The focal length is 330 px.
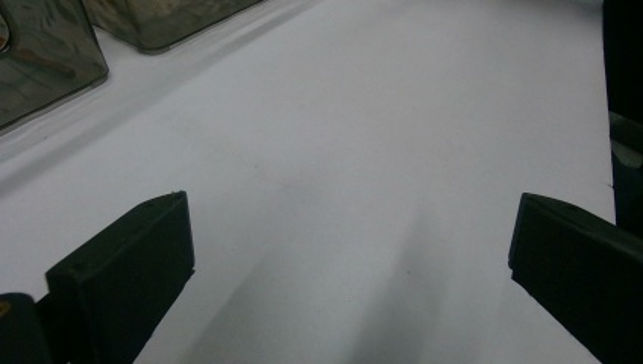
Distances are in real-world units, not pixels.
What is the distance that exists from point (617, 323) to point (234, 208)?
0.400 feet

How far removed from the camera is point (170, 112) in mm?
168

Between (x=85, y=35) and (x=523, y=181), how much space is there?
0.232 meters

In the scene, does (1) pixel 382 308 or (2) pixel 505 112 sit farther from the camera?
(2) pixel 505 112

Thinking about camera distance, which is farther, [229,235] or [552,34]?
[552,34]

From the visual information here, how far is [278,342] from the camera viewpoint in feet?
0.361

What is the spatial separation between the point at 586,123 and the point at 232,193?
233mm

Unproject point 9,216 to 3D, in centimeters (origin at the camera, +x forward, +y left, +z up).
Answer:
(12.3, 11.7, -1.3)

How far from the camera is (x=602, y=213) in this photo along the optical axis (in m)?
0.169

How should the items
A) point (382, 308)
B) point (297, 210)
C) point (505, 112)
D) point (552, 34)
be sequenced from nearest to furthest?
point (382, 308) → point (297, 210) → point (505, 112) → point (552, 34)

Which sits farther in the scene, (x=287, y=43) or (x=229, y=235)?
(x=287, y=43)

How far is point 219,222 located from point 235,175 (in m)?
0.025

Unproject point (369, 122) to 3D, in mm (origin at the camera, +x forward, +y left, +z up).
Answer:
(187, -27, 34)

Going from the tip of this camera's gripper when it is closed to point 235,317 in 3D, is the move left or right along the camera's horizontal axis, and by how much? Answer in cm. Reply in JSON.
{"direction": "left", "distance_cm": 3.9}

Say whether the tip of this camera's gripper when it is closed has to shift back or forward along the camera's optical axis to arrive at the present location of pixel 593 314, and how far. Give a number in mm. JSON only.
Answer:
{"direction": "back", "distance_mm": 47}

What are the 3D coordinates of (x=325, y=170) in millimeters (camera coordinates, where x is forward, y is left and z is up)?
(160, -2, 6)

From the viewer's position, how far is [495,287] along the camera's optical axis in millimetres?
134

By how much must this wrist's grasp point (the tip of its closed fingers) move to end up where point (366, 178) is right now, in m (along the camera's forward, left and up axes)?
(0.047, -0.012, 0.009)

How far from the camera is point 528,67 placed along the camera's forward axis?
255 mm

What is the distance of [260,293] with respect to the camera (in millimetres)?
119

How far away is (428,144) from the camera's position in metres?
0.182

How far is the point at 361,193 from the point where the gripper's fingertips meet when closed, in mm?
42

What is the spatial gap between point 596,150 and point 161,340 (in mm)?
251

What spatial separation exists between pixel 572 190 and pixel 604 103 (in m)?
0.111

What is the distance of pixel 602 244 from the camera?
0.209 ft

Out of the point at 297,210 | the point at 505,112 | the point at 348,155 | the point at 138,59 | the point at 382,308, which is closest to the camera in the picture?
the point at 382,308

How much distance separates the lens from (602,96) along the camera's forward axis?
0.801 ft
